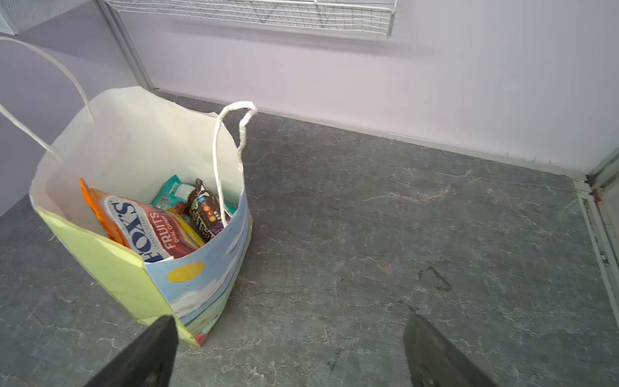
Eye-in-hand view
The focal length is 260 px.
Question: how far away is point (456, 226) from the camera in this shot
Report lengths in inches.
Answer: 20 in

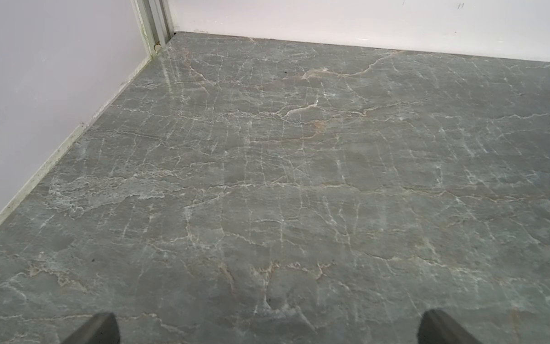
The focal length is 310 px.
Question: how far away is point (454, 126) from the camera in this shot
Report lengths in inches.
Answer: 11 in

